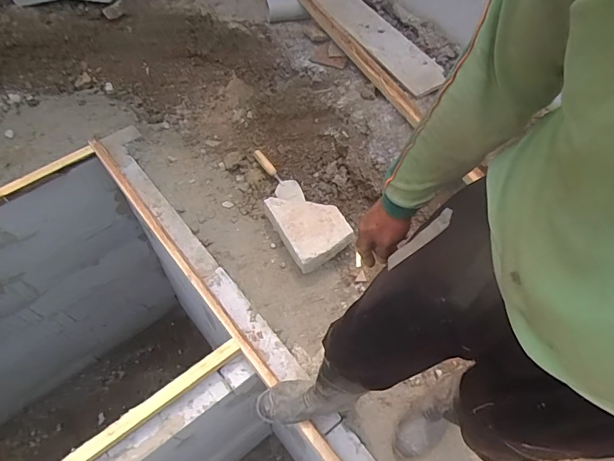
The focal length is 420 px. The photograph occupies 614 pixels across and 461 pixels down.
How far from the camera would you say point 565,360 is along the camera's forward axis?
34.1 centimetres

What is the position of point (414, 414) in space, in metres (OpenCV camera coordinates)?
(0.286, 0.490, 1.116)

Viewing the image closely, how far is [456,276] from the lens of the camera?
487mm

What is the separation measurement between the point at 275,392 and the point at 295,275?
38.4 cm

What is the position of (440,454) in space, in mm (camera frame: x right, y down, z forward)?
(350, 587, 1103)

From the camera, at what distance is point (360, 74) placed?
1486 millimetres

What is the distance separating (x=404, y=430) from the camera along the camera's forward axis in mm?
1089

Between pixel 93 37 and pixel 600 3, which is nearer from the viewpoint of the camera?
pixel 600 3

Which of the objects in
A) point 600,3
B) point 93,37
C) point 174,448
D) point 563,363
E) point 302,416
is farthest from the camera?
point 93,37

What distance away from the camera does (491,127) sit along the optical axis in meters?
0.438

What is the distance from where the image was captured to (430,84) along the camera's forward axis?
147.1 cm

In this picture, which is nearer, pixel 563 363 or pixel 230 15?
pixel 563 363

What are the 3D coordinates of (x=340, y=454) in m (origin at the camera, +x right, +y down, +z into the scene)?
(0.085, 0.571, 1.073)

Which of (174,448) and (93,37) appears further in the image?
(93,37)

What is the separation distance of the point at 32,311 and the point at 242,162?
1081 millimetres

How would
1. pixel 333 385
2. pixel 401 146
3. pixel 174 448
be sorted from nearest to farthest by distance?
pixel 333 385 < pixel 174 448 < pixel 401 146

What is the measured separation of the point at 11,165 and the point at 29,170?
69 mm

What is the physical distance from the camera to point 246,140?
5.135 ft

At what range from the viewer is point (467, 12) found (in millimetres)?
1512

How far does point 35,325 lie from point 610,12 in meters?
2.118

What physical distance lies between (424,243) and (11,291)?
1.620m

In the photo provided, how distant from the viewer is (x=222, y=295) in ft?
4.171

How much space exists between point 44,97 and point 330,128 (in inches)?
39.61
